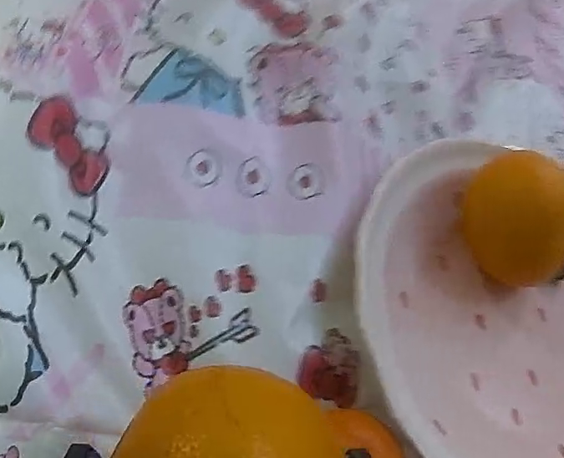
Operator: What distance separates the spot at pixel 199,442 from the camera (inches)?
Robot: Its depth is about 3.3in.
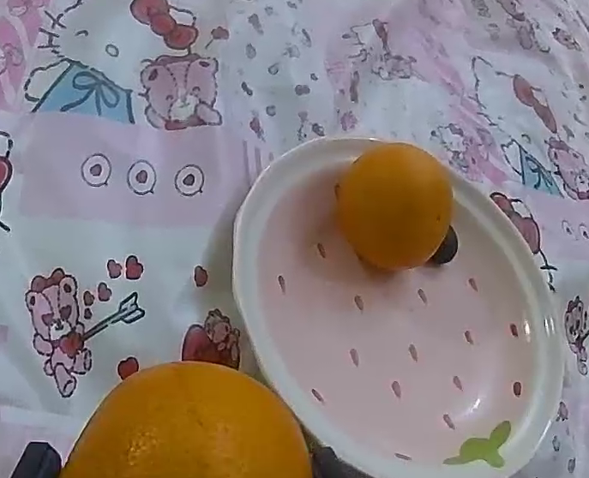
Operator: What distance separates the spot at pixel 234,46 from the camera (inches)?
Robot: Its depth is about 12.4in.
